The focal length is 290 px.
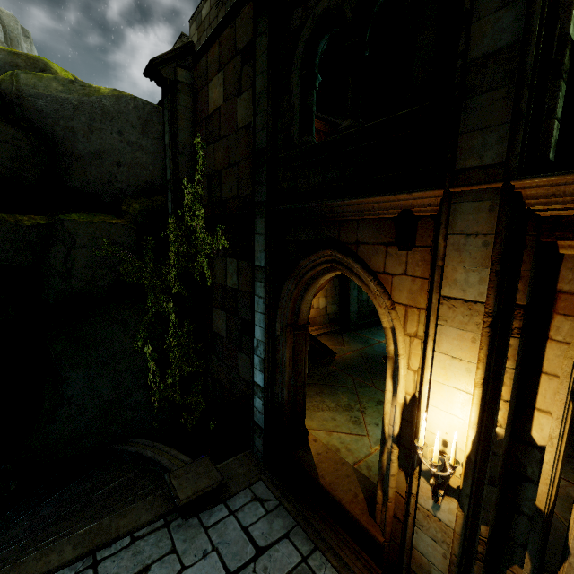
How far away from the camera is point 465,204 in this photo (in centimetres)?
286

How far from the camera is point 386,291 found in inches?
150

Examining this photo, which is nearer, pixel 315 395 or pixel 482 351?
pixel 482 351

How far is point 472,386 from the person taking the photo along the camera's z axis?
9.64ft

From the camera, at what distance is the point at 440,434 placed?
3234 mm

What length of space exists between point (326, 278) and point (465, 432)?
2930 millimetres

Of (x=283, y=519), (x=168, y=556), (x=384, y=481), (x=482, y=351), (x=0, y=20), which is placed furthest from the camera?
(x=0, y=20)

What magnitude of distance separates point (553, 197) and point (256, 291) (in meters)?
4.76

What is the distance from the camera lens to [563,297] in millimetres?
2654

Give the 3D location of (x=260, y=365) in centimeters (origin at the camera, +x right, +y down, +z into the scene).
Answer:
(-57, 169, 619)

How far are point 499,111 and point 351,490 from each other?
18.3ft

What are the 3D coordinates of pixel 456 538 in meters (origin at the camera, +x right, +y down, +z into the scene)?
(1.87, 2.76, 3.15)

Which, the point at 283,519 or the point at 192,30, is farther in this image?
the point at 192,30

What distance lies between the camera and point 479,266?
280 centimetres

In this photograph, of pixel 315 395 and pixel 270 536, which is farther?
pixel 315 395

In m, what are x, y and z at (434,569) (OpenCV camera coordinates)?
(1.76, 3.37, 3.43)

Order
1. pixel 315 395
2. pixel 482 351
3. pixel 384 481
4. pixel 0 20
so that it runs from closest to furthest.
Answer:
pixel 482 351 → pixel 384 481 → pixel 315 395 → pixel 0 20

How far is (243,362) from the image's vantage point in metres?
7.29

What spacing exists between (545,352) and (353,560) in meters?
4.21

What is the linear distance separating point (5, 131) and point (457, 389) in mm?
12103

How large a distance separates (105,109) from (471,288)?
1198 cm

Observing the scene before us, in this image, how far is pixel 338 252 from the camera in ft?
14.2

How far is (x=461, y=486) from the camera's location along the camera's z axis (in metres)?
3.07
